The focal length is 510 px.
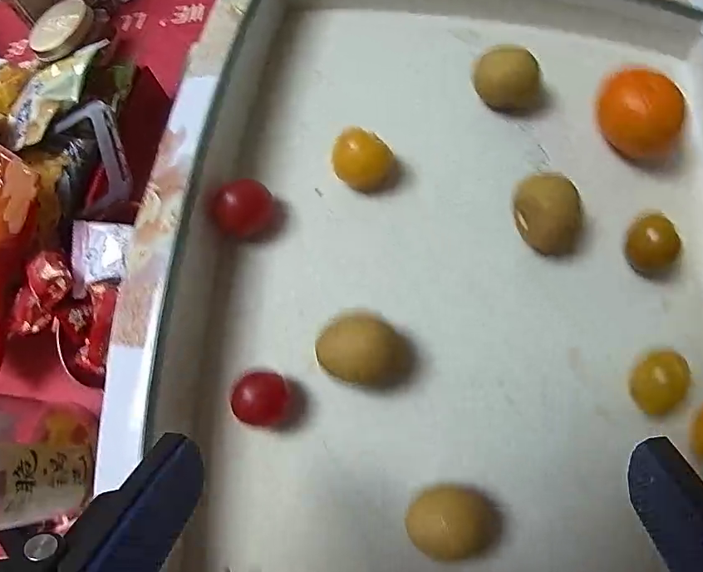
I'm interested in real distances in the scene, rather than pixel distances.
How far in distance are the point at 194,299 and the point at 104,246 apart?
22.2cm

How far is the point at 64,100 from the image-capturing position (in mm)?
358

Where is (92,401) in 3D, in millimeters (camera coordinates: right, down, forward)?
(-215, 93, 378)

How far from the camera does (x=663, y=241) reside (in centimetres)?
15.7

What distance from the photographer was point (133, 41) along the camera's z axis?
48.1 centimetres

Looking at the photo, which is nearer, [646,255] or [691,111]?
[646,255]

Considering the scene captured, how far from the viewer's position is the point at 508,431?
16.4 cm

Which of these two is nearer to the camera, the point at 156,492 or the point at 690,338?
the point at 156,492

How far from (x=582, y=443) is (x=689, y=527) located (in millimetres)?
93

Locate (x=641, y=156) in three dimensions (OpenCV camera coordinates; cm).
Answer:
(11.5, -5.3, 17.7)

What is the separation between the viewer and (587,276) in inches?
6.91

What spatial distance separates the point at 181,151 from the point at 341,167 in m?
0.081

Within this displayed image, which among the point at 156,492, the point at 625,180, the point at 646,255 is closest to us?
the point at 156,492

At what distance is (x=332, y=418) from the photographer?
17.2 cm

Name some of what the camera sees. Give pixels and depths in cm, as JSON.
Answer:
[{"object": "white tray", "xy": [275, 21], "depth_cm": 21.3}, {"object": "tan fruit", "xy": [451, 522], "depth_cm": 13.8}]

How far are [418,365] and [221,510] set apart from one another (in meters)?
0.088

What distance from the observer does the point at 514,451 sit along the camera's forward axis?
0.162m

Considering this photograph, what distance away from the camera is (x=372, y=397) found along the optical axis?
6.77 inches
